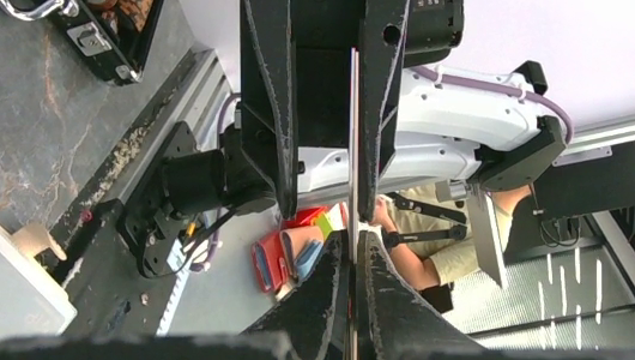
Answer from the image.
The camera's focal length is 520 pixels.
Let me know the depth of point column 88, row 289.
0.422 m
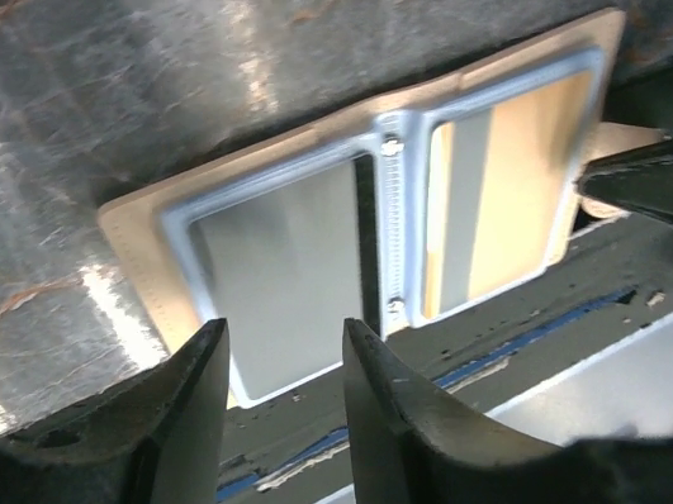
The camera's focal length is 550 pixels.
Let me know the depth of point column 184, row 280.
0.153 m
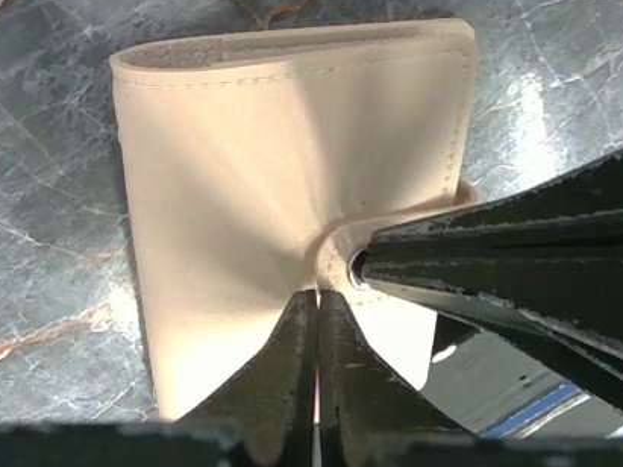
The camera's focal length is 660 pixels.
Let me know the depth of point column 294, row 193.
0.139 m
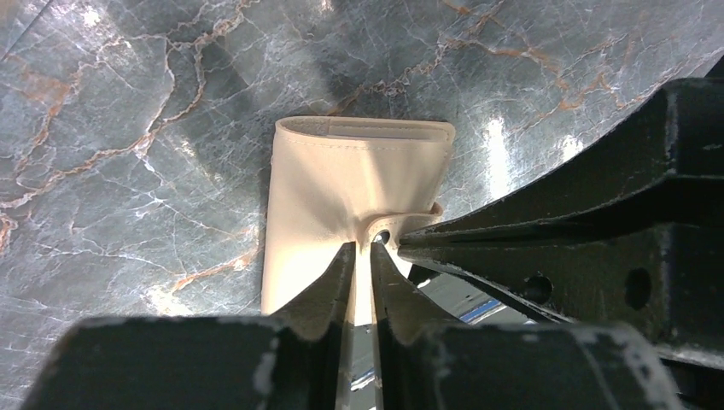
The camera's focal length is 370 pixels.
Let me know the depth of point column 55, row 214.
0.127 m
